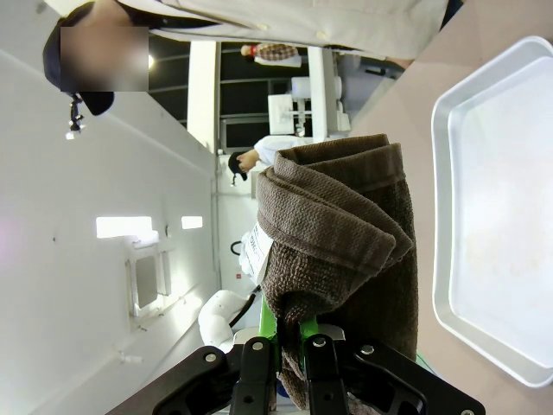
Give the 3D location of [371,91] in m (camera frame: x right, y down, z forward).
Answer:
(1.057, -1.368, 3.242)

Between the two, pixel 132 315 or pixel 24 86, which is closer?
pixel 24 86

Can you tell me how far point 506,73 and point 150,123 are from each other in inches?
143.62

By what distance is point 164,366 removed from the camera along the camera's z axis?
3.15 meters

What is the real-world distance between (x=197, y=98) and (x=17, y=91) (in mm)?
4442

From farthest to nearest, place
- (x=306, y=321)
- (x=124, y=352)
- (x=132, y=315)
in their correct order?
(x=132, y=315) > (x=124, y=352) > (x=306, y=321)

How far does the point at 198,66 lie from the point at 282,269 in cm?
629.2

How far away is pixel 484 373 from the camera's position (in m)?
0.33

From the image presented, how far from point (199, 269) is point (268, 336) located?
15.867 ft

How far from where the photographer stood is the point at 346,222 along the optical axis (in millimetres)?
108

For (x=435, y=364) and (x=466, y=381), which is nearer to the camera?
(x=466, y=381)

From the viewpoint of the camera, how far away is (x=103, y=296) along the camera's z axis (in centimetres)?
224.4

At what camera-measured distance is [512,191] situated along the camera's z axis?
11.87 inches

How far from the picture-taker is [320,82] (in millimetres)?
1988

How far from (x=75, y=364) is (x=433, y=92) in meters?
2.45

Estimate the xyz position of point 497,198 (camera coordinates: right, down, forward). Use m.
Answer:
(0.282, -0.020, 0.334)

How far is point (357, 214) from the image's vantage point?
0.12m

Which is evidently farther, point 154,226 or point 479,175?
point 154,226

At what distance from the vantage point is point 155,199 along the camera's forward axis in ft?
11.32

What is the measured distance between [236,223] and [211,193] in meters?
0.71

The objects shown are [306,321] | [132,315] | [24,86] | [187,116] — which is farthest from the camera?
[187,116]

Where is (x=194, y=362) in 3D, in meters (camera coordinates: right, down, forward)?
(-0.027, 0.048, 0.093)

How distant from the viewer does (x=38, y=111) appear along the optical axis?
1546 mm
